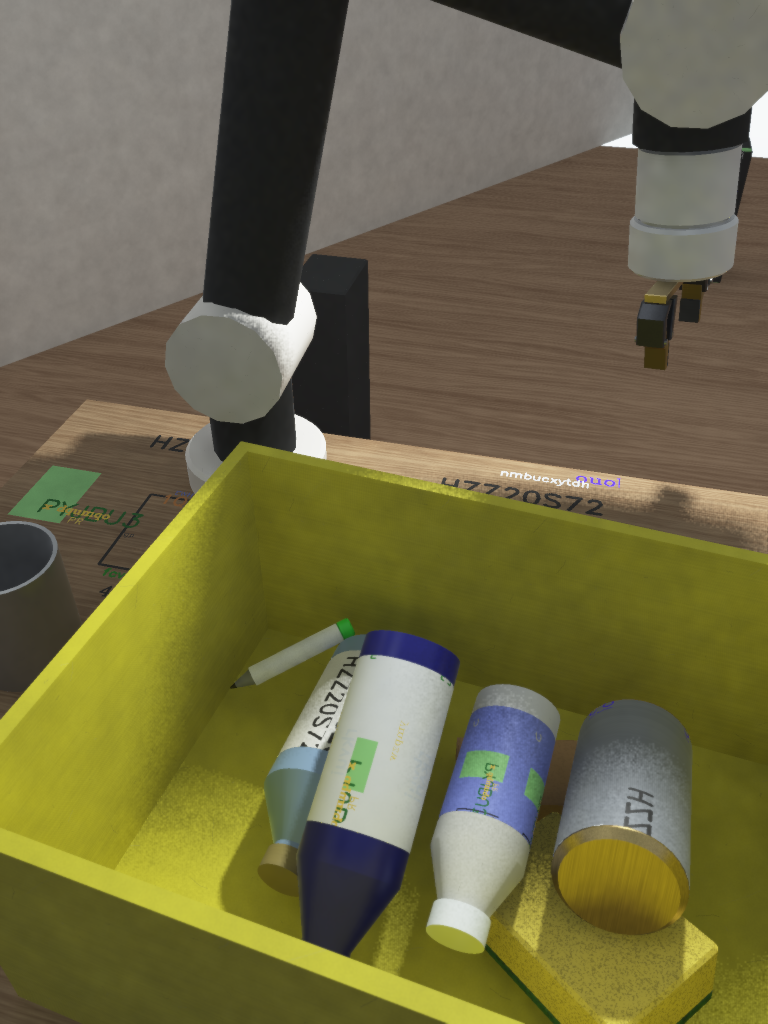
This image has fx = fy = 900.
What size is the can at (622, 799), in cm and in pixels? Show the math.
Physical size ≈ 13.0 cm
Edges: (619, 933), (625, 699)
Size in the image = √((625 − 619)² + (933 − 699)²) = 234 px
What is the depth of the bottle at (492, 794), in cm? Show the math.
Physical size ≈ 14.1 cm
Edges: (454, 949), (520, 687)
Size in the image = √((520 − 454)² + (949 − 687)²) = 270 px
Distance from the camera = focal length × physical size ÷ size in the image = 900 × 14.1 ÷ 270 = 47.0 cm
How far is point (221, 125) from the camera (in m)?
0.632
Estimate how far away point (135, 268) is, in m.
2.956
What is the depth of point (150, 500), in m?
0.824
